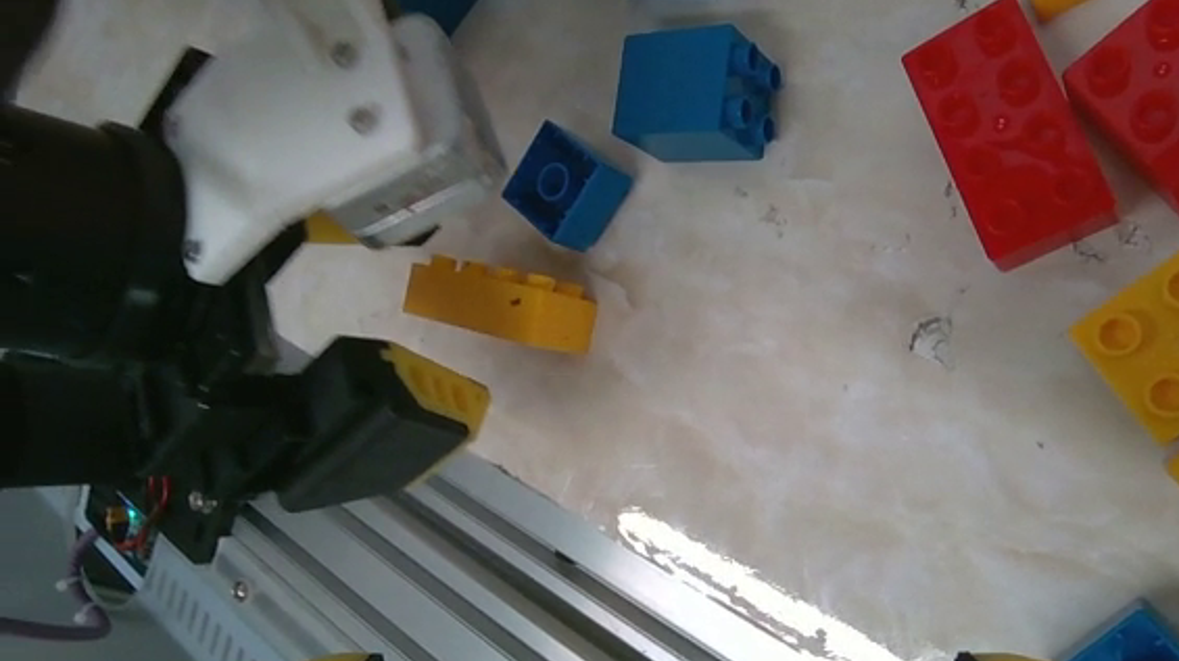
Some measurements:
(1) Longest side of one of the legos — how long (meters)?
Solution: 0.065 m.
